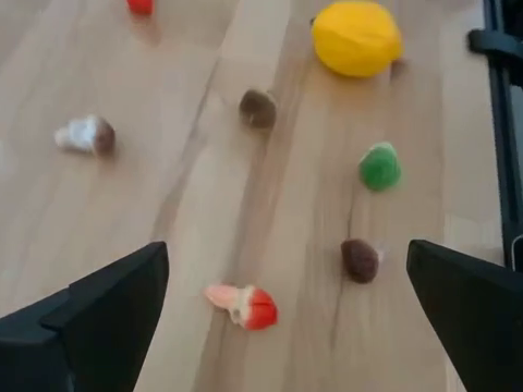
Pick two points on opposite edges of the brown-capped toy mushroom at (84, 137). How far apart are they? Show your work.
True size ≈ 2.2 cm
Opposite edges: (82, 151), (89, 116)
Apparent size = √((89 − 82)² + (151 − 116)²) = 36 px
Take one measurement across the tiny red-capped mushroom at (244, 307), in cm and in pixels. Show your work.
True size ≈ 3.3 cm
Opposite edges: (219, 307), (276, 307)
Apparent size = 276 − 219 = 57 px
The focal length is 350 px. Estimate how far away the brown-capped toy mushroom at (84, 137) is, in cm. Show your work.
Depth = focal length × true size / apparent size = 350 × 2.2 / 36 = 21.4 cm
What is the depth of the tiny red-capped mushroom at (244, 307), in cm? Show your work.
Depth = focal length × true size / apparent size = 350 × 3.3 / 57 = 20.3 cm
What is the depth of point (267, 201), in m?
0.234
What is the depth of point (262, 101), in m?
0.239
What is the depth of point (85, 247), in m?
0.205
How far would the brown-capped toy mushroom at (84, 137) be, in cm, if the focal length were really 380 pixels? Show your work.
Depth = focal length × true size / apparent size = 380 × 2.2 / 36 = 23.2 cm
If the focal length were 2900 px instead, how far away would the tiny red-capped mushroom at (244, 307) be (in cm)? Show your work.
Depth = focal length × true size / apparent size = 2900 × 3.3 / 57 = 167.9 cm
